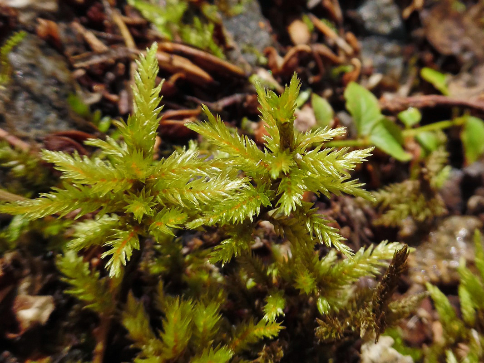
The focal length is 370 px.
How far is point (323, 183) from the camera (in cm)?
3.3
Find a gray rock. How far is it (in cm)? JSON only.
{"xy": [382, 56], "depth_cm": 6.8}
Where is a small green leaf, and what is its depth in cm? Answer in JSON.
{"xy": [362, 108], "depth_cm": 5.8}
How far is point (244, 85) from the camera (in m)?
0.05
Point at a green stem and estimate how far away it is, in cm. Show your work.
Location: (404, 133)
Opposite edges: (325, 146), (464, 121)
Size in the image = sqrt((464 - 325)^2 + (146 - 121)^2) = 141 px
Actual size ≈ 2.3 cm
Distance = focal length * actual size / size in the image = 370 * 2.3 / 141 = 6.0 cm
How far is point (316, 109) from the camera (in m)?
0.06
